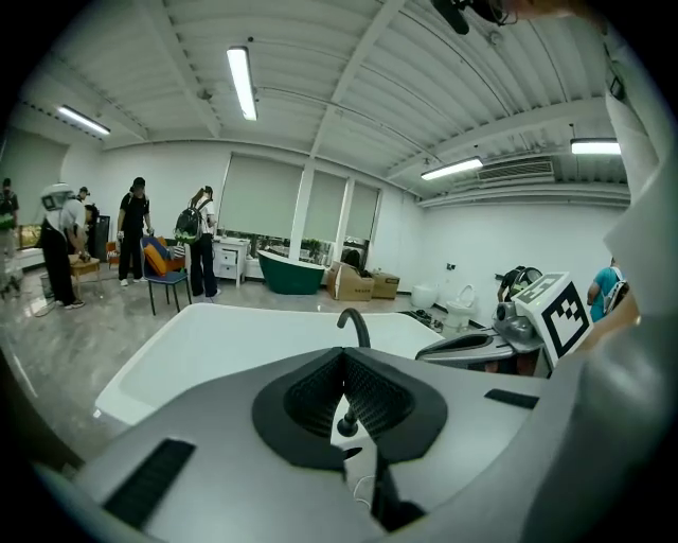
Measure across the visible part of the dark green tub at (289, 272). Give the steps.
Actual span: about 105.4 cm
Edge pixels: (260, 269), (320, 284)
Span in pixels = sqrt((320 - 260)^2 + (284 - 269)^2) = 62 px
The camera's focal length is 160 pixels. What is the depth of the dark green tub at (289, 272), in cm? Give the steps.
Distance = focal length * actual span / span in pixels = 160 * 105.4 / 62 = 272.0 cm
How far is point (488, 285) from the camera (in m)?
2.31
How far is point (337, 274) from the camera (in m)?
2.77
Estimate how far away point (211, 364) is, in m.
0.66
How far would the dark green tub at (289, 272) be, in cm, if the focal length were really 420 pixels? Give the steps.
Distance = focal length * actual span / span in pixels = 420 * 105.4 / 62 = 714.0 cm
